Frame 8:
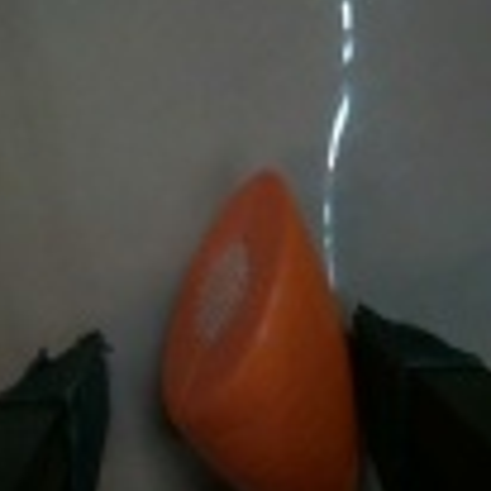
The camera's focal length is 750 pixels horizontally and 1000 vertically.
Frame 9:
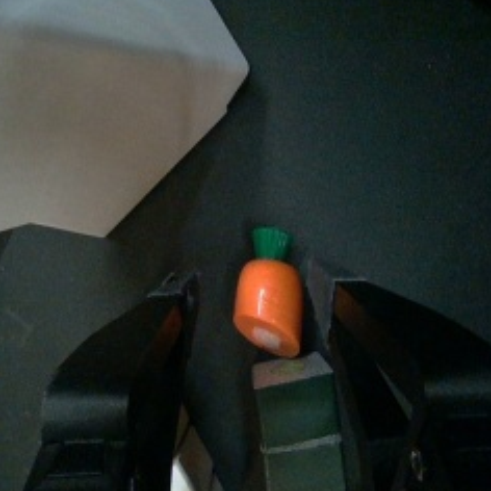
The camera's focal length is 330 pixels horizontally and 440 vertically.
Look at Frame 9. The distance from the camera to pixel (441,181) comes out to seventeen centimetres.
